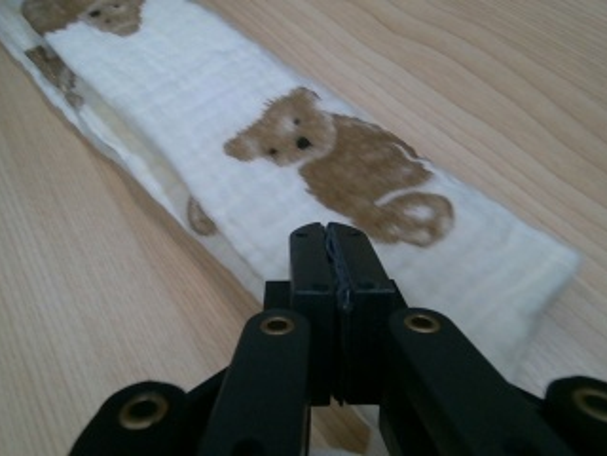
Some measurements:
The z-distance from the camera to the spot at pixel [266, 67] is 174 millimetres.
The range offset of the cloth near [202, 105] beyond the spot at pixel [456, 352] is 104 millimetres.
A straight line from the cloth near [202, 105] to the spot at pixel [266, 67] would be 33 millimetres long.
The distance from the spot at pixel [179, 19] to the spot at pixel [456, 352] is 191 millimetres.
Depth comparison of the spot at pixel [129, 141] and the spot at pixel [298, 19]: the farther is the spot at pixel [298, 19].
The spot at pixel [473, 27] sits 191 millimetres from the camera.
The spot at pixel [129, 141] and the spot at pixel [306, 152] are 74 millimetres apart.
From the viewpoint of this photo, the spot at pixel [179, 19] is 191 millimetres away.
